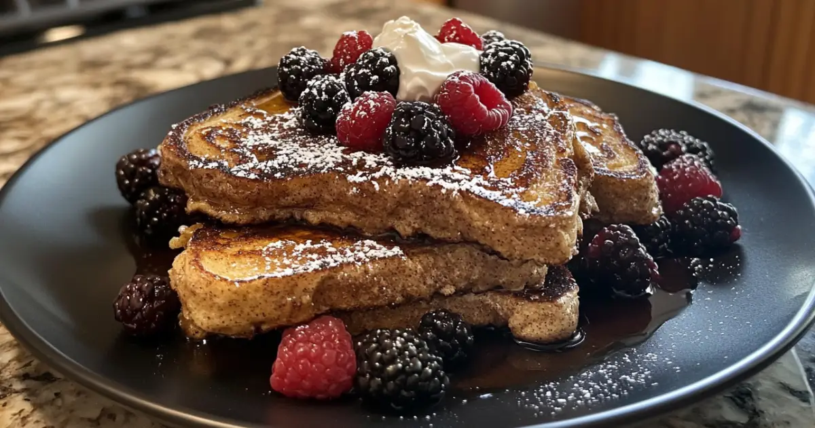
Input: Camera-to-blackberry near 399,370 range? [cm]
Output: 25.9 cm or so.
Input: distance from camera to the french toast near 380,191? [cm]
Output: Maybe 29.6 cm.
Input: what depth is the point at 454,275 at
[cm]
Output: It's roughly 29.5 cm from the lens.
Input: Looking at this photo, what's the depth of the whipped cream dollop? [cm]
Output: 32.3 cm.
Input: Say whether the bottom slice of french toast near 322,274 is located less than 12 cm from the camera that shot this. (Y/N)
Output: N.
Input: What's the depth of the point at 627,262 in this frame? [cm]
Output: That's 30.2 cm.
